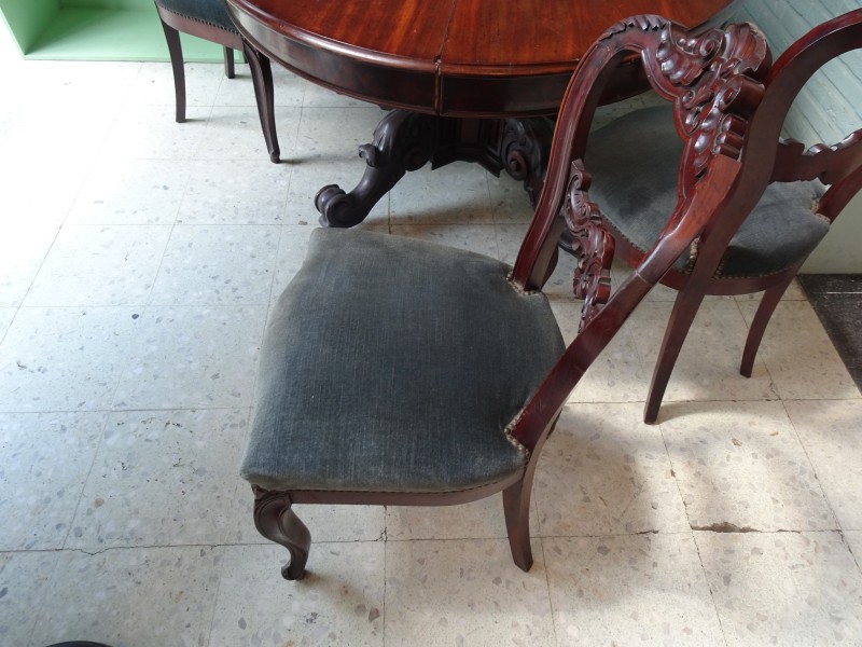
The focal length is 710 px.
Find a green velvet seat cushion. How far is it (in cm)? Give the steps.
Pixel: (395, 368)
Edges: (253, 423), (551, 313)
Size in the image = √((551 − 253)² + (423 − 313)²) = 318 px
Actual size ≈ 40.3 cm
Distance from the camera = focal length × actual size / size in the image = 710 × 40.3 / 318 = 90.0 cm
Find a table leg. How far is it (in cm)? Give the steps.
Pixel: (440, 149)
Edges: (315, 196), (552, 129)
Size in the image = √((552 − 315)² + (196 − 129)²) = 246 px
Actual size ≈ 55.4 cm
Distance from the camera = focal length × actual size / size in the image = 710 × 55.4 / 246 = 159.9 cm
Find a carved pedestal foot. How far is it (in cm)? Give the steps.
Pixel: (381, 167)
Edges: (324, 225), (429, 115)
Size in the image = √((429 − 324)² + (225 − 115)²) = 152 px
Actual size ≈ 33.9 cm
Distance from the camera = focal length × actual size / size in the image = 710 × 33.9 / 152 = 158.3 cm
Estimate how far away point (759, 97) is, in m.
0.630
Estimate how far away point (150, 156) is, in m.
1.818
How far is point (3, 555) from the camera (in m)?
1.127
